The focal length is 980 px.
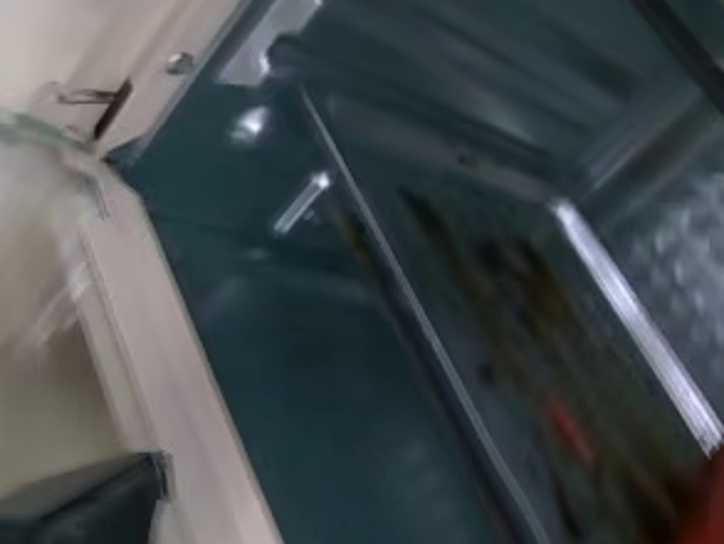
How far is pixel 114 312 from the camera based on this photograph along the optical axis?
253 mm

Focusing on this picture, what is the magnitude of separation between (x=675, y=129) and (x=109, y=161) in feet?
0.777

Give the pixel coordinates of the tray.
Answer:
(643, 476)

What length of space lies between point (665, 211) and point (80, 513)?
1.173 feet

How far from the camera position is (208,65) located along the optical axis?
27.4cm

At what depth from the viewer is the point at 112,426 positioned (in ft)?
0.920

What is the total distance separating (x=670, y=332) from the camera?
1.284ft

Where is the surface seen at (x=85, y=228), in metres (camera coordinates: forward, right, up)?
(0.263, -0.071, 0.010)

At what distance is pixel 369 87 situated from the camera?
30.7 centimetres

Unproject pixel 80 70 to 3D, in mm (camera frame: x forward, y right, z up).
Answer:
(278, -75, 53)

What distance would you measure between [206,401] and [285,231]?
116 mm

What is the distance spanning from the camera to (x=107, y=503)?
88 mm

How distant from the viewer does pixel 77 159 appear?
0.891 feet

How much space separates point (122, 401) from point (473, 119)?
0.567 ft

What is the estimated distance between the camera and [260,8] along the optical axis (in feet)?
0.870
